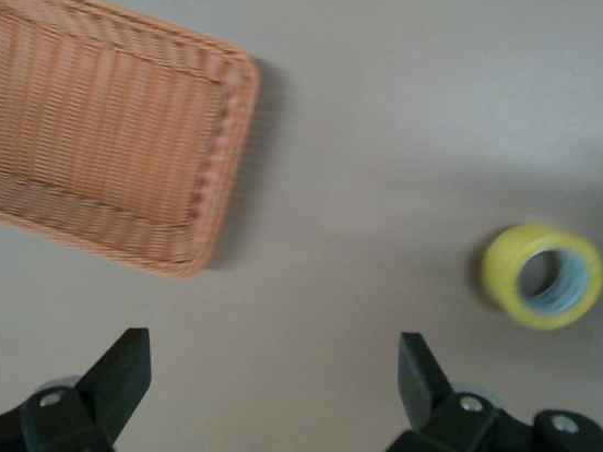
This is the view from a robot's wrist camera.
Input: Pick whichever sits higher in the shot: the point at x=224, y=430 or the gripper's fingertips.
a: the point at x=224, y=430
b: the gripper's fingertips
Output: b
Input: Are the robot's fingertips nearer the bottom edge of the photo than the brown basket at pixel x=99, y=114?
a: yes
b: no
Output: a
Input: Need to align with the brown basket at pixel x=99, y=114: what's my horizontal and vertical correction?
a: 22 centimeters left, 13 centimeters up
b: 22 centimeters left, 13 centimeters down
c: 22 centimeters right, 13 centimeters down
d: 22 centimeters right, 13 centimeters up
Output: a
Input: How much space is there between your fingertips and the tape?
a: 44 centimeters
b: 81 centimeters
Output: a
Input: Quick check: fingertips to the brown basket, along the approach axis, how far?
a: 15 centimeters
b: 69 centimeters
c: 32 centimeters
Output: c
